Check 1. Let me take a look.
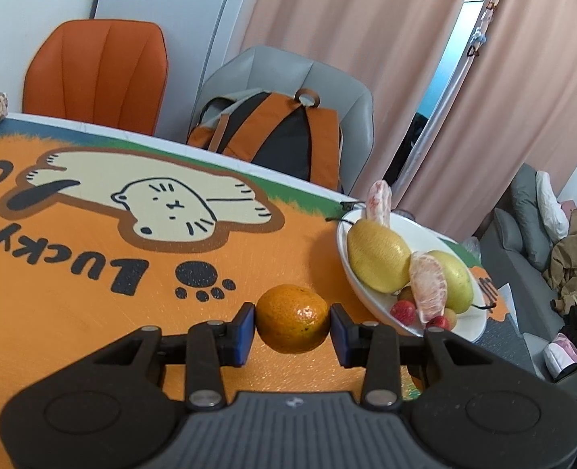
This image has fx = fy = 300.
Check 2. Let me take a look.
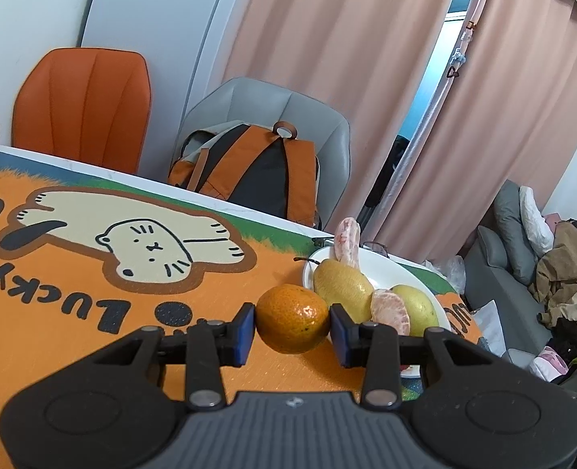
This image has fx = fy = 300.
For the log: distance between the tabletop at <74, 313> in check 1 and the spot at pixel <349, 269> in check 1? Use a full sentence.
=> Going straight from the tabletop at <74, 313> in check 1 to the spot at pixel <349, 269> in check 1 covers 237 mm.
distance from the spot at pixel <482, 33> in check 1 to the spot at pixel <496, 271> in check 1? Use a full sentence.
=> The spot at pixel <496, 271> in check 1 lies at a distance from the spot at pixel <482, 33> in check 1 of about 1411 mm.
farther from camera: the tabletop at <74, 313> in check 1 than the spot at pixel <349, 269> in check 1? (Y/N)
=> N.
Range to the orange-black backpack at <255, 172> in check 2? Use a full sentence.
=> The distance from the camera to the orange-black backpack at <255, 172> in check 2 comes out to 683 mm.
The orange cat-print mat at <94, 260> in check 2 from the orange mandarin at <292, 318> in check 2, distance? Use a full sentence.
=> A straight line from the orange cat-print mat at <94, 260> in check 2 to the orange mandarin at <292, 318> in check 2 would be 262 mm long.
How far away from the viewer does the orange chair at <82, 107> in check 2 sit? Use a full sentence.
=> From the look of it, the orange chair at <82, 107> in check 2 is 741 mm from the camera.
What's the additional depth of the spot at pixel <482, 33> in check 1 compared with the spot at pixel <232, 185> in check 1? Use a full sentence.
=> How much farther the spot at pixel <482, 33> in check 1 is than the spot at pixel <232, 185> in check 1 from the camera: 640 mm.
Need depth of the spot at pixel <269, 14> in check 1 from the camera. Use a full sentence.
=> The camera sees the spot at pixel <269, 14> in check 1 at a depth of 1119 mm.
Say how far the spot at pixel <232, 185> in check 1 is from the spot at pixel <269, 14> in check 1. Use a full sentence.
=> The distance from the spot at pixel <232, 185> in check 1 to the spot at pixel <269, 14> in check 1 is 1208 mm.
